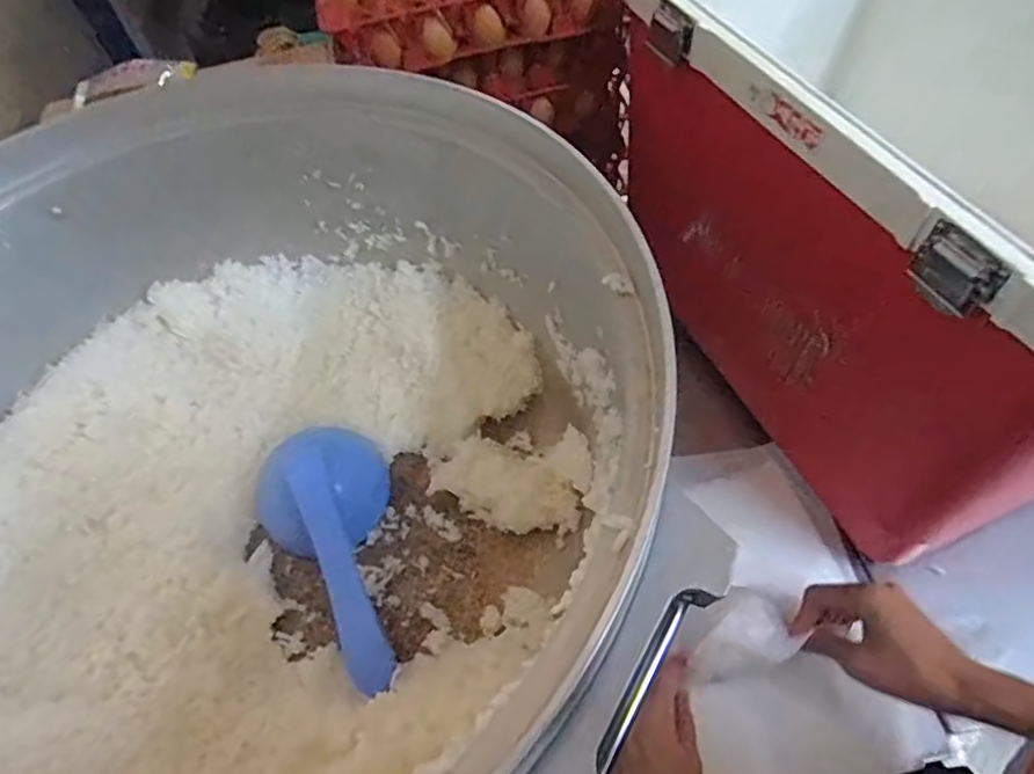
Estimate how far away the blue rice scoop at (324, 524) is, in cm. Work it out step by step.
Edge pixels: (353, 430), (362, 693)
True span ≈ 17.5 cm
Apparent span = √((362 − 353)² + (693 − 430)²) = 263 px
Focal length ≈ 660 px
Depth = focal length × true span / apparent span = 660 × 17.5 / 263 = 43.9 cm
